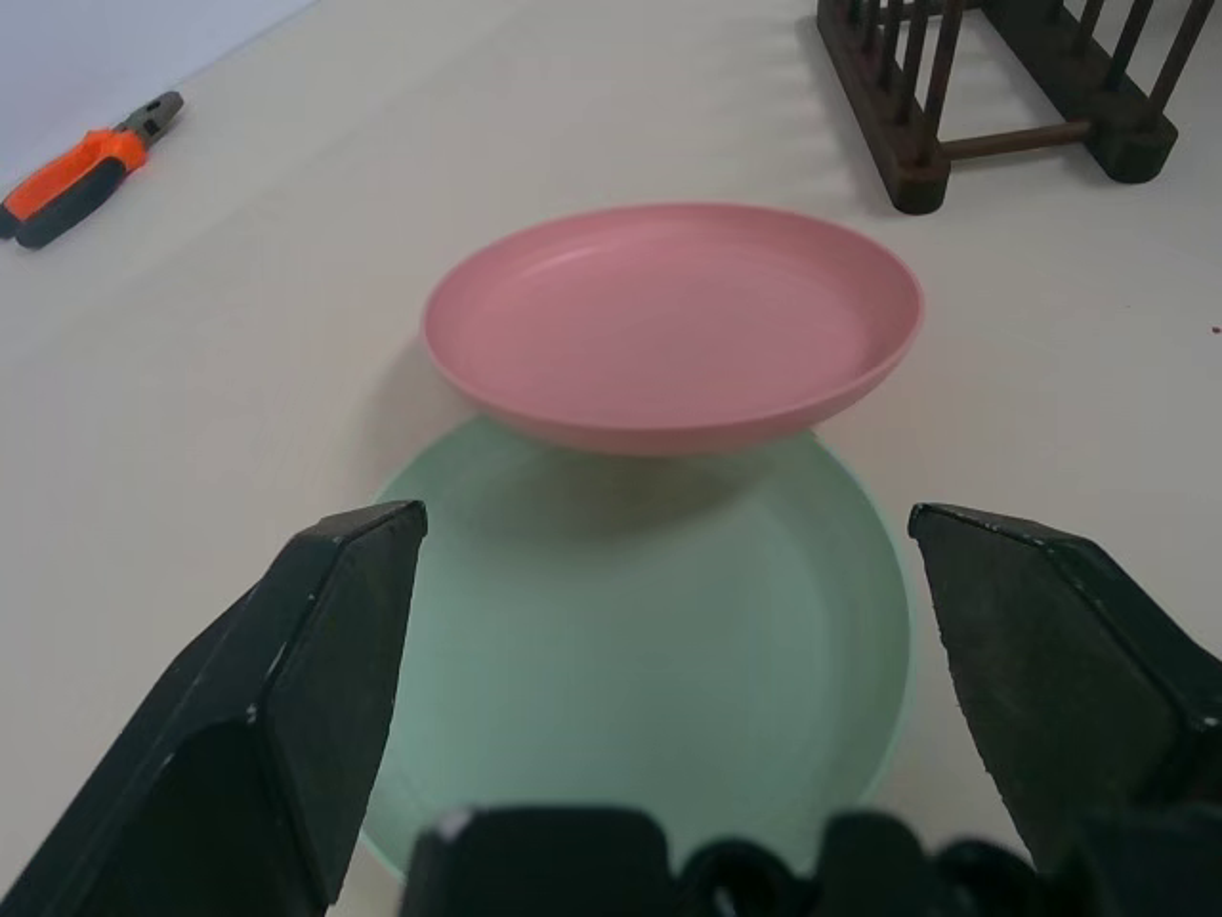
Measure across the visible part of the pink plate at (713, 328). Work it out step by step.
Actual size ≈ 17.2 cm
Edges: (424, 328), (917, 328)
Apparent size = 917 - 424 = 493 px
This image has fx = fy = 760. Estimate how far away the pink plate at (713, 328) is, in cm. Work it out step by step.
Depth = focal length × actual size / apparent size = 760 × 17.2 / 493 = 26.5 cm
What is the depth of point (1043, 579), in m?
0.07
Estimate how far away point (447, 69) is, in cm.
46.6
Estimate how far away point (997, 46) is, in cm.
39.8
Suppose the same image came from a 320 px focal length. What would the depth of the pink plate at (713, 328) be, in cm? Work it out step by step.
Depth = focal length × actual size / apparent size = 320 × 17.2 / 493 = 11.2 cm
